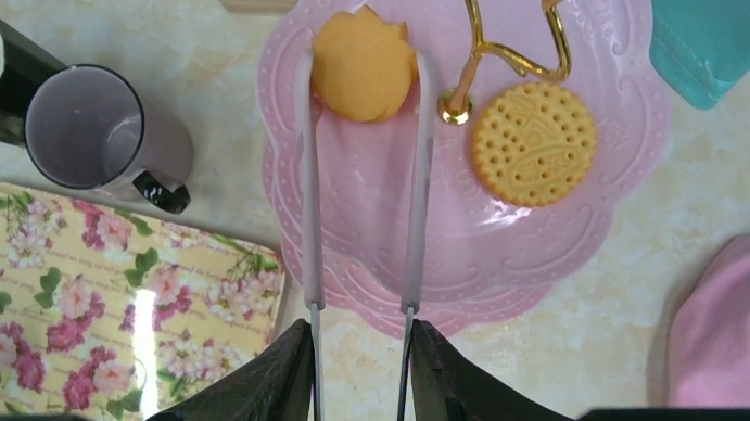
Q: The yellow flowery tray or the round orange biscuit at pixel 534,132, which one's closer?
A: The round orange biscuit.
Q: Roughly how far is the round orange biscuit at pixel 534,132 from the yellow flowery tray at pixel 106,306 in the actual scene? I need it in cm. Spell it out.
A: Thirty-eight centimetres.
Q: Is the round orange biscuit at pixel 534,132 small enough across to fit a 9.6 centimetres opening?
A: Yep.
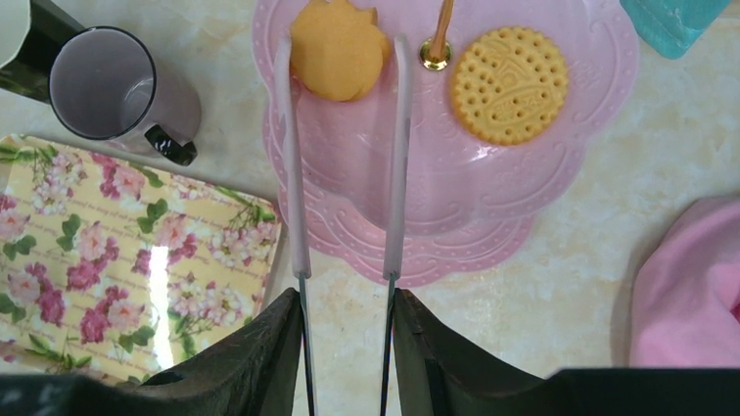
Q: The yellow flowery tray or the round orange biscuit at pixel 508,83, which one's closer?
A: The round orange biscuit.
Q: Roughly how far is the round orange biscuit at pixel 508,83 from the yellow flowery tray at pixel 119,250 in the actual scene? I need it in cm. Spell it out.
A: Thirty-eight centimetres.
